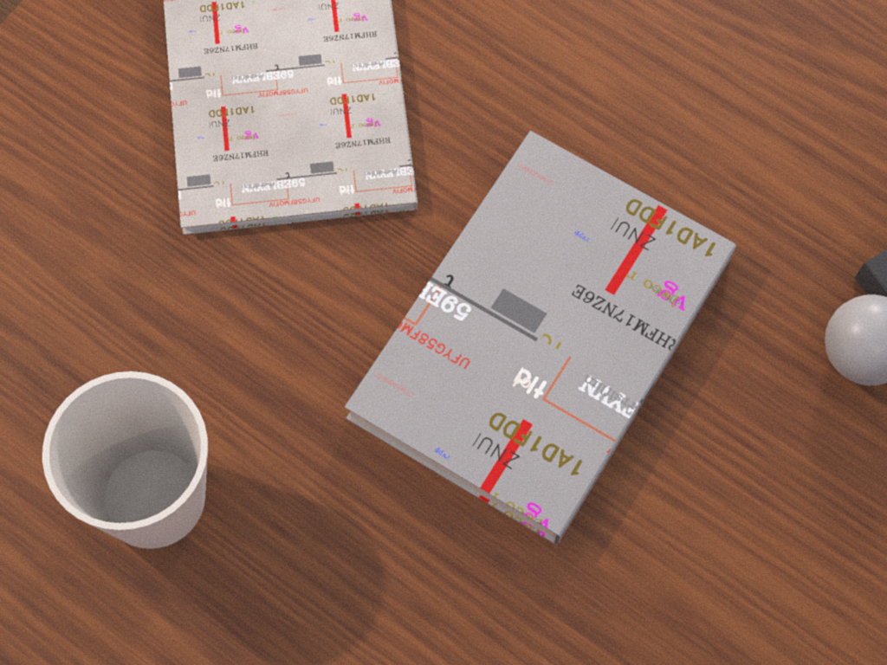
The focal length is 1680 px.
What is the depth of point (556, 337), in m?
0.866
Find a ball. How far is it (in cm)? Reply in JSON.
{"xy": [859, 339], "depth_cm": 84.4}
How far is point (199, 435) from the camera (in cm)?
78.0
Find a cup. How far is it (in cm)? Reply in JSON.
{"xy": [129, 458], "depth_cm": 85.7}
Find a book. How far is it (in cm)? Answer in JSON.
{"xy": [540, 335], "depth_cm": 86.6}
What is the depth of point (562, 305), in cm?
87.2
